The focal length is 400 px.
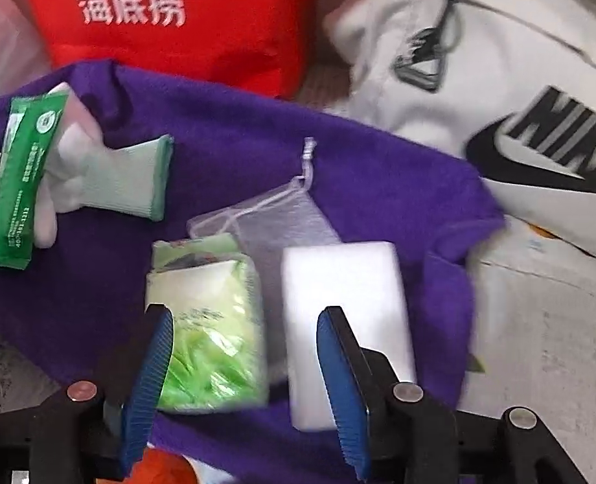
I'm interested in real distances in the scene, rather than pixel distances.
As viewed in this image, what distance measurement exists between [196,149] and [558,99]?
24.2 centimetres

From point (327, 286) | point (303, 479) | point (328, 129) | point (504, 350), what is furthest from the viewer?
point (328, 129)

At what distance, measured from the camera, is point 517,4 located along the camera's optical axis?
17.8cm

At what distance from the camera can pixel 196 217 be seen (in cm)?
23.1

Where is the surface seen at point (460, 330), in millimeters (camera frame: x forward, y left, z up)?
(180, -80, -44)

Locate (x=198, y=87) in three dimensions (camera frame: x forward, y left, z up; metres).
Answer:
(0.263, 0.069, 0.110)

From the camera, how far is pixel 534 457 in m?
0.061

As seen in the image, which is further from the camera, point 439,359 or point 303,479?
point 439,359

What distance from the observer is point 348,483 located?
0.144m

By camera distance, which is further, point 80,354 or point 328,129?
point 328,129

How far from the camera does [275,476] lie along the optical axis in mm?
139

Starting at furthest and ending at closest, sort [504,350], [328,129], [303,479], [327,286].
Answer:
[328,129], [504,350], [327,286], [303,479]

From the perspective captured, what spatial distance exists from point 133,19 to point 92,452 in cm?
28.0

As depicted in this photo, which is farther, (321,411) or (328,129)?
(328,129)

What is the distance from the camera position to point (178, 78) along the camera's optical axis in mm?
267

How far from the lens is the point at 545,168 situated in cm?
21.4

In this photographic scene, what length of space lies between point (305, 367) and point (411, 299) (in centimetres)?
8.1

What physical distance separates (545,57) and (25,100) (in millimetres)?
347

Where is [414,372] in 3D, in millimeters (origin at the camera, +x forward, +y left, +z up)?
(161, -51, -56)

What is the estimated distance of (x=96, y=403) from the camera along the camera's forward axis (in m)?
0.070

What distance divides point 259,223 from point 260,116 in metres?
0.082

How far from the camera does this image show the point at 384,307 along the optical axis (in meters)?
0.170

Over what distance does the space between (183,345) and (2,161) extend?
0.185m
